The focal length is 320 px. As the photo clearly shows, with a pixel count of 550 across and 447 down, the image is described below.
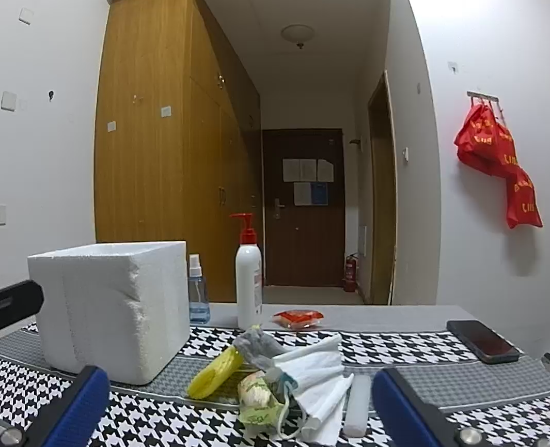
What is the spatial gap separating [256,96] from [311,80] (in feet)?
2.366

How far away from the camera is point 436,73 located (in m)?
1.312

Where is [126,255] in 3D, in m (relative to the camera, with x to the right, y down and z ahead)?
(-0.157, 0.031, 0.309)

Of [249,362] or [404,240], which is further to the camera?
[404,240]

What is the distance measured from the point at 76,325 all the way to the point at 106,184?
1563 mm

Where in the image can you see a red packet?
[299,319]

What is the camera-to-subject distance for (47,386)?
0.279 metres

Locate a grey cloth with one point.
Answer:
[257, 347]

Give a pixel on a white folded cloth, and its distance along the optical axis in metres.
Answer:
[317, 386], 0.279 metres

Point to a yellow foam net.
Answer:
[214,375]

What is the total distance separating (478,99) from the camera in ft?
4.203

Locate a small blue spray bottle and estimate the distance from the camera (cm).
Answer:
(198, 290), 56.3 cm

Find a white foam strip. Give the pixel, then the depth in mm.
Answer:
[358, 406], 272 mm

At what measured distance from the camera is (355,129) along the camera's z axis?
392.7cm

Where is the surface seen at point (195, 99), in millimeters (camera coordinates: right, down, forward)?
(-451, -761, 1776)

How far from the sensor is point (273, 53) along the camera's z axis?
2.912m

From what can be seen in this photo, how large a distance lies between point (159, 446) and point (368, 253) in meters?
3.127

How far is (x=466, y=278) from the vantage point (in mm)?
1311

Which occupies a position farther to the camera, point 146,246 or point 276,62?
point 276,62

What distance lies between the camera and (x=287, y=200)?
4070mm

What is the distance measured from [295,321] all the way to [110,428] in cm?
34.8

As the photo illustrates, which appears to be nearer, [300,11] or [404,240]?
[404,240]

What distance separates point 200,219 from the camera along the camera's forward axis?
1857 mm
